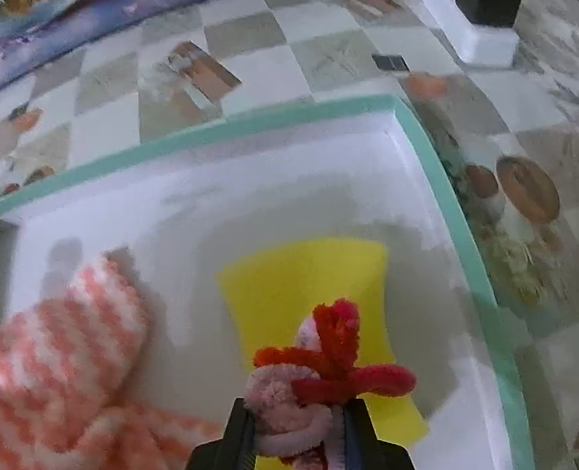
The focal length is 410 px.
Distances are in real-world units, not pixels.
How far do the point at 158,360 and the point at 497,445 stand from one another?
169mm

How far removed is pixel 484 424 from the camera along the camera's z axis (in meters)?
0.156

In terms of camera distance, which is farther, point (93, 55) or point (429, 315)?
point (93, 55)

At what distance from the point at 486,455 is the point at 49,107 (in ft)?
1.380

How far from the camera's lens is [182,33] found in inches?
13.36

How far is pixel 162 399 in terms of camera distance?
0.588 ft

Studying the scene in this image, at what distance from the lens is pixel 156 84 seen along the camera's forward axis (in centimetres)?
30.2

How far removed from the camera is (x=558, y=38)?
313mm

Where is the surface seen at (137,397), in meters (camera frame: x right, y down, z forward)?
(-0.077, 0.079, 0.180)

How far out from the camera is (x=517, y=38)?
0.267 meters

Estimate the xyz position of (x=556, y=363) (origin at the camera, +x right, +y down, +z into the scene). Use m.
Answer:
(0.139, 0.061, 0.169)

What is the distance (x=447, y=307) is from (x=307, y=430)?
112mm

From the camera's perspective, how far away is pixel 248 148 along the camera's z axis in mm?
239

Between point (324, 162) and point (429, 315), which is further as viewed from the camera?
point (324, 162)

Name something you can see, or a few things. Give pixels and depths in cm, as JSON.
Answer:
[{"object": "yellow sponge", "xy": [307, 280], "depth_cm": 18.1}, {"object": "white block", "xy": [485, 45], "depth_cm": 27.3}, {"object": "tray", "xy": [188, 136], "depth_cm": 22.9}, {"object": "pink-and-white zigzag cloth", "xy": [55, 379], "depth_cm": 16.1}]

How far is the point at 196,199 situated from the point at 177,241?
0.028 m

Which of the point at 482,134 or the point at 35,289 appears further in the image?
the point at 482,134

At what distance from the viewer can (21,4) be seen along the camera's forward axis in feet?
1.046
